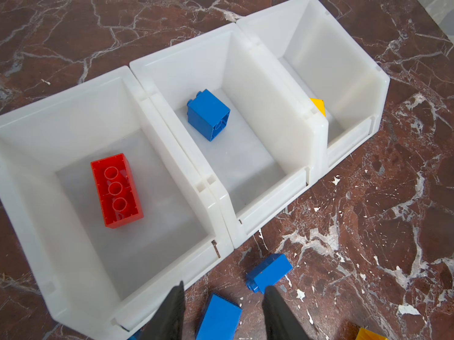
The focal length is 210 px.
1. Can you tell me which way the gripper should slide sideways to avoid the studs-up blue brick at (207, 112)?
right
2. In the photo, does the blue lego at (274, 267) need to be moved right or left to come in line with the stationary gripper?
left
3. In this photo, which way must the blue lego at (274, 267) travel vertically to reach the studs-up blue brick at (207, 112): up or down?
up
